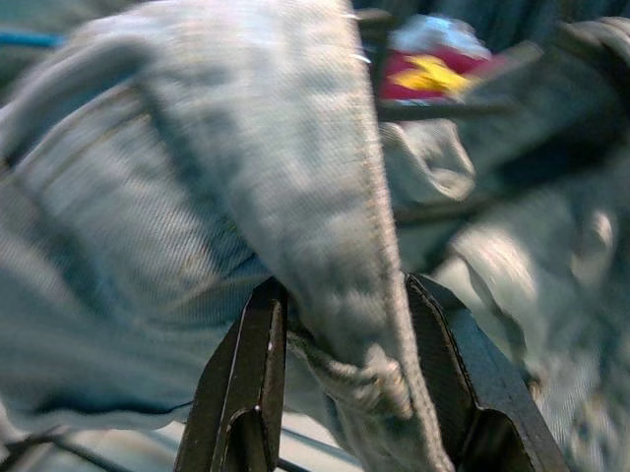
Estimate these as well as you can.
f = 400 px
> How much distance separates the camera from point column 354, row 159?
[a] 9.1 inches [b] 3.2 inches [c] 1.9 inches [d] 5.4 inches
[b] 3.2 inches
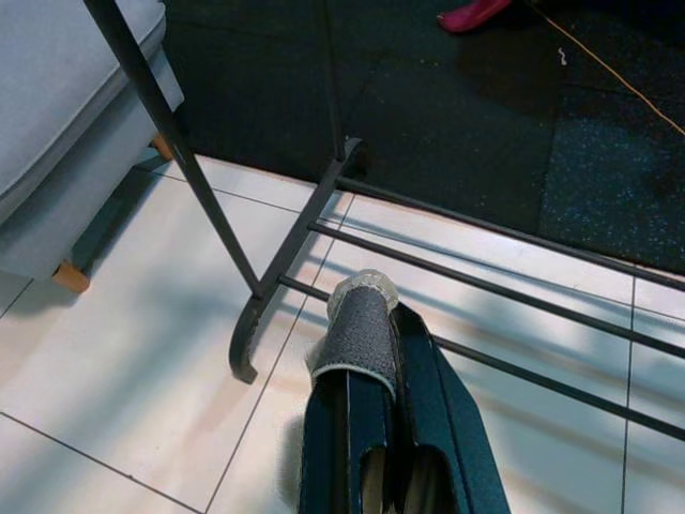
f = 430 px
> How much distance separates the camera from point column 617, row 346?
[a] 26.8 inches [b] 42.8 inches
[a] 26.8 inches
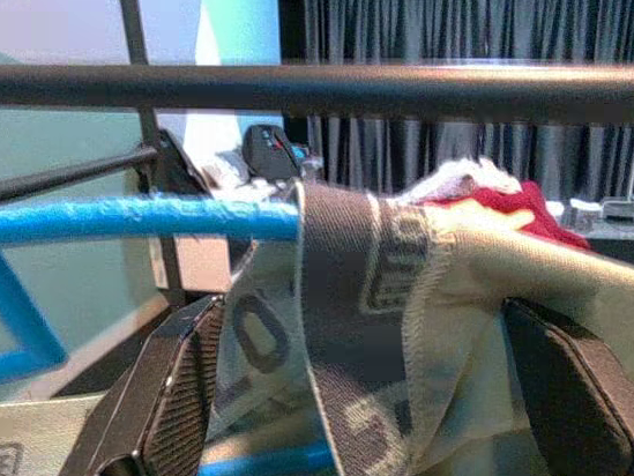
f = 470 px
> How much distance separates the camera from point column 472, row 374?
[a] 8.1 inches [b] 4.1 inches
[b] 4.1 inches
